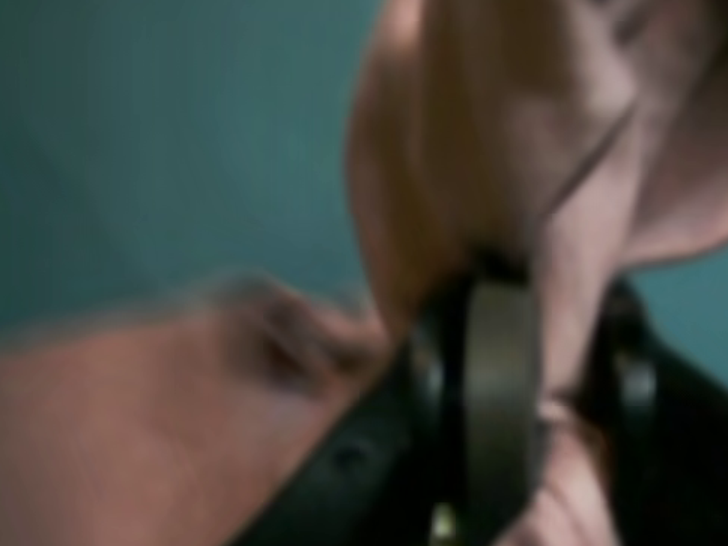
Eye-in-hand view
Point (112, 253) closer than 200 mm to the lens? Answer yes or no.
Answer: no
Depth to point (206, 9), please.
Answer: 352 mm
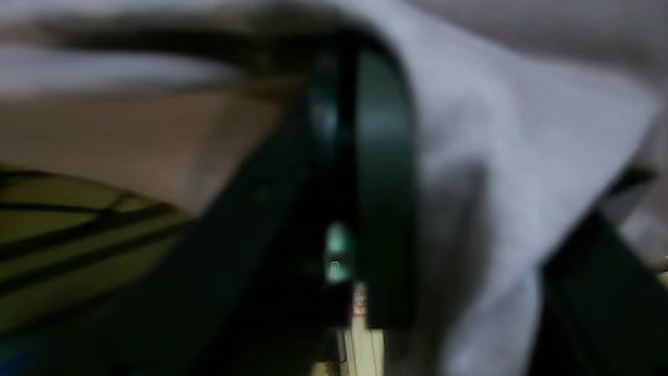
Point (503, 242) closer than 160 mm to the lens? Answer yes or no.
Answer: yes
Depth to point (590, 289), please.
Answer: 69 mm
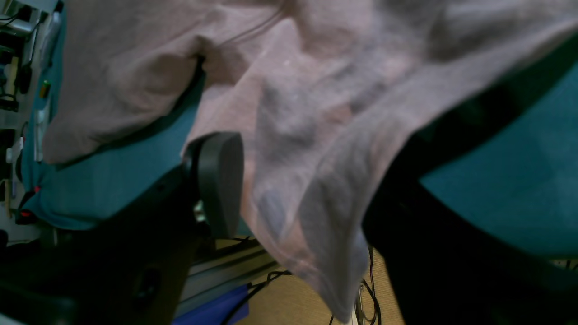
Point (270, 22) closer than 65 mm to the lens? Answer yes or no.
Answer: no
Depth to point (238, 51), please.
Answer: 157 mm
